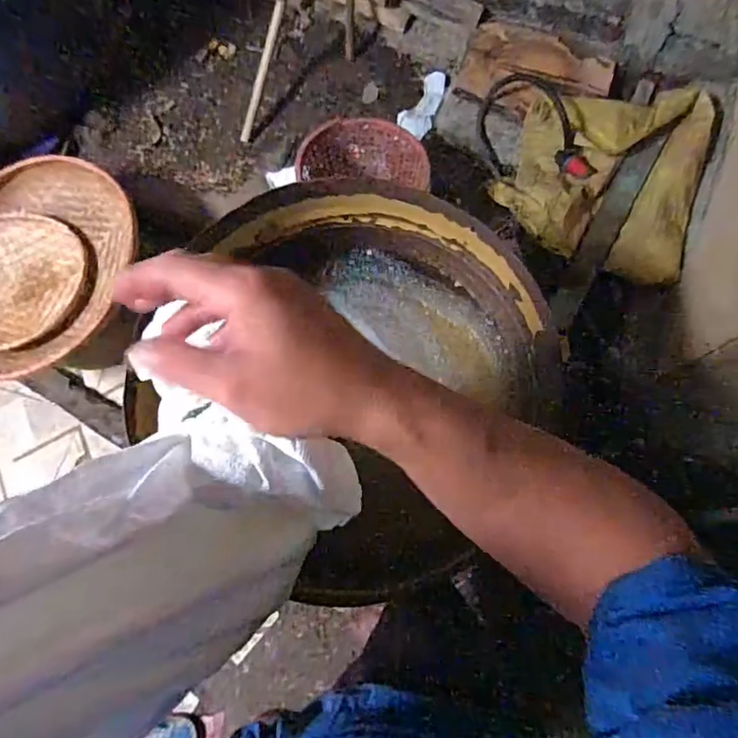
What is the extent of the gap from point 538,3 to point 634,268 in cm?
75.9

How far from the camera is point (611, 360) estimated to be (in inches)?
52.28

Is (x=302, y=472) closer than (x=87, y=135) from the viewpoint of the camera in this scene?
Yes

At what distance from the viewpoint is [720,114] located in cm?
137.3

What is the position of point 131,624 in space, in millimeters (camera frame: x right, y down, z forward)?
(-136, 146, 337)

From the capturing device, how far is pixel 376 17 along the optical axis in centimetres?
153.0

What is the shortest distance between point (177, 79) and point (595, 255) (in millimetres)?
1311

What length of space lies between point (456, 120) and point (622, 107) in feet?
1.38

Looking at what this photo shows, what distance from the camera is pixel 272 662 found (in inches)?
51.42

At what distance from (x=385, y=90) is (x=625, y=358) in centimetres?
100.1

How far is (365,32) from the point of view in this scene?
1.55m

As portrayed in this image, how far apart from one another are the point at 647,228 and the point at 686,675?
4.352ft

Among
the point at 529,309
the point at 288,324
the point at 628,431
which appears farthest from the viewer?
the point at 628,431

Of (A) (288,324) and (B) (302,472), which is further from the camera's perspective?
(B) (302,472)

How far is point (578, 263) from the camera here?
1362mm

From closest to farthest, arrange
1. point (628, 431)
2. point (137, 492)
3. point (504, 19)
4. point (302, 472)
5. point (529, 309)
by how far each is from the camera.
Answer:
point (137, 492) < point (302, 472) < point (529, 309) < point (628, 431) < point (504, 19)

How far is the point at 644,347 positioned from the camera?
1.29 metres

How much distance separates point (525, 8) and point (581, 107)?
0.34 meters

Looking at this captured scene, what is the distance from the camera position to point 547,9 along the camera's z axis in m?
1.39

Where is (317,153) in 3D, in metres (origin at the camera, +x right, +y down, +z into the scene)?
(-0.117, -0.507, 1.267)

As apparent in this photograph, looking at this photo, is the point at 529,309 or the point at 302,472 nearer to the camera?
the point at 302,472

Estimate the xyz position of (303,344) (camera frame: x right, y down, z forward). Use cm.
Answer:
(-2.9, -1.2, 25.7)

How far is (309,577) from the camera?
2.167 feet
